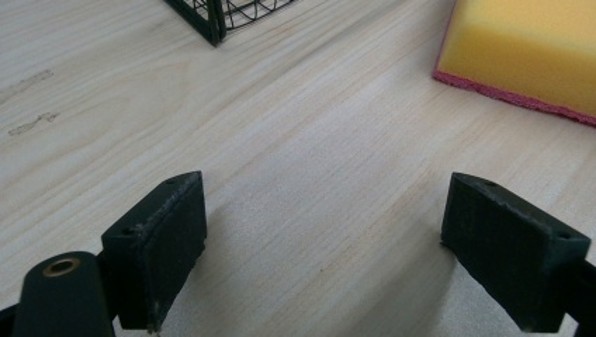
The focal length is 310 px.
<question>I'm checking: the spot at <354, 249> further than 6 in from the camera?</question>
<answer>No.</answer>
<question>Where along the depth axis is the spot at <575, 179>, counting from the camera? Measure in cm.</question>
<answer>11.5 cm.</answer>
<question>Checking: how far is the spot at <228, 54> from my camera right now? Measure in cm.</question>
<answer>14.6 cm.</answer>
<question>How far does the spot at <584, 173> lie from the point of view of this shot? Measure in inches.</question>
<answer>4.6 in.</answer>
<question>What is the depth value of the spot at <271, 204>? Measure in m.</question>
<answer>0.111 m.</answer>
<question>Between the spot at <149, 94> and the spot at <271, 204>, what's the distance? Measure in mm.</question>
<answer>76 mm.</answer>
